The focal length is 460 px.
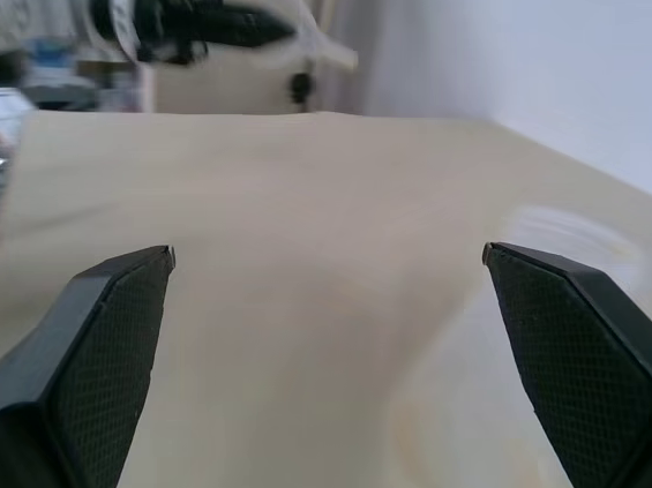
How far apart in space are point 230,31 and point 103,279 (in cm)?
23.6

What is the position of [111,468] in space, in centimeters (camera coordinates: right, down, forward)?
(-3.3, 3.5, 6.9)

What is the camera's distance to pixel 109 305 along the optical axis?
67 millimetres

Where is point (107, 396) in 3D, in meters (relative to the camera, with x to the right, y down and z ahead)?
(-0.032, 0.023, 0.067)

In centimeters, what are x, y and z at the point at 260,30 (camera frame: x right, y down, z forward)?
(-3.9, -12.8, 26.8)

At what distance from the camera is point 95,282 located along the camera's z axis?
71 millimetres

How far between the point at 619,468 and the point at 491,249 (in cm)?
4.9

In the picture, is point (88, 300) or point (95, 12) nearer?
point (88, 300)

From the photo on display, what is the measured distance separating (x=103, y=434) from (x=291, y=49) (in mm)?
263

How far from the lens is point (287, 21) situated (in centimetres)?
27.1

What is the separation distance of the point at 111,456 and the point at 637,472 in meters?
0.075

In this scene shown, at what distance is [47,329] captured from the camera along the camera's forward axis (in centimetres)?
6.2

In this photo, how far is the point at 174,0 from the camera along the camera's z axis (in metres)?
0.255

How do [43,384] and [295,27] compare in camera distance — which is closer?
[43,384]

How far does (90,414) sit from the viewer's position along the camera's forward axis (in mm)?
61

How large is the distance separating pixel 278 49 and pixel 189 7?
56mm

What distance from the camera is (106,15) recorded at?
0.258 metres

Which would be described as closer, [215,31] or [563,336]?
[563,336]

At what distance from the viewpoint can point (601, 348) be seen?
0.065 metres

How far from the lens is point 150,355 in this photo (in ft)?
0.285
